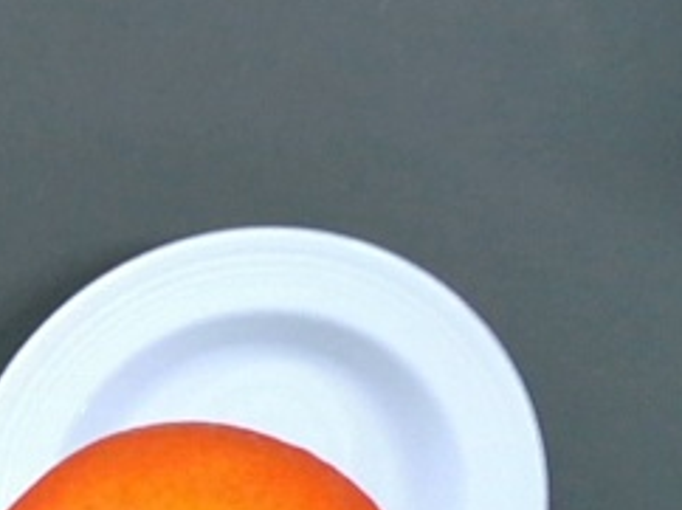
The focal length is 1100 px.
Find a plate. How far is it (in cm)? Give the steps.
Position in the image: (314, 339)
Edges: (1, 378), (545, 472)
Span in pixels = √((545 - 1)² + (472 - 378)²) = 552 px
Real span ≈ 21.2 cm
Distance = focal length × real span / span in pixels = 1100 × 21.2 / 552 = 42.2 cm
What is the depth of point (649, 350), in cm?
46.0
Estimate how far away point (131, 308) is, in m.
0.382
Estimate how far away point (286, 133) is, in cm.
41.6
